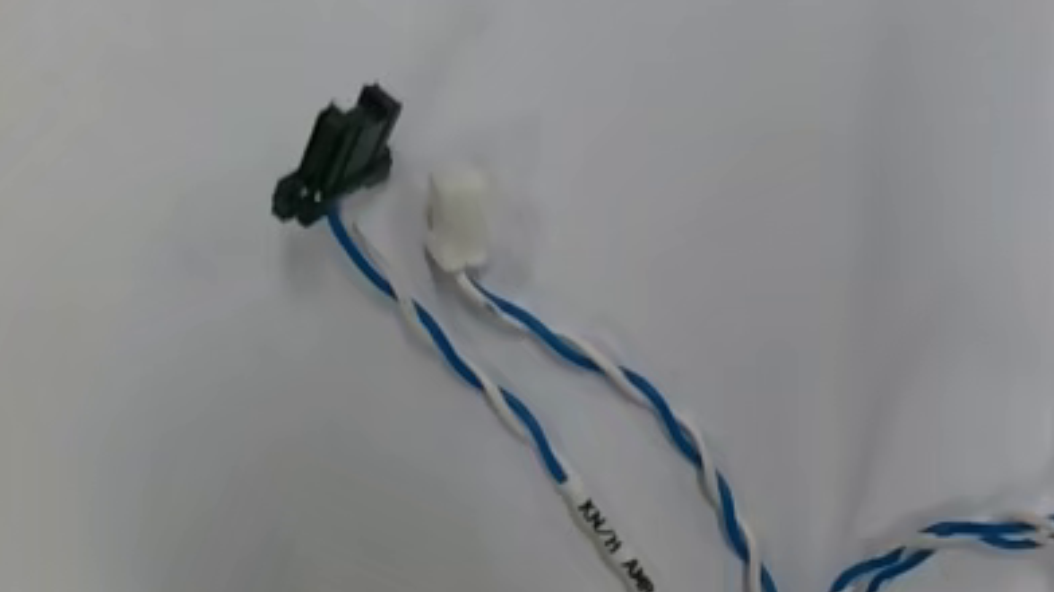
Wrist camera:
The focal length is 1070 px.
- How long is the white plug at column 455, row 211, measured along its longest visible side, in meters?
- 0.010 m.
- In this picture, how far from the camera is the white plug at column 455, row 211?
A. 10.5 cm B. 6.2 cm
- A. 10.5 cm
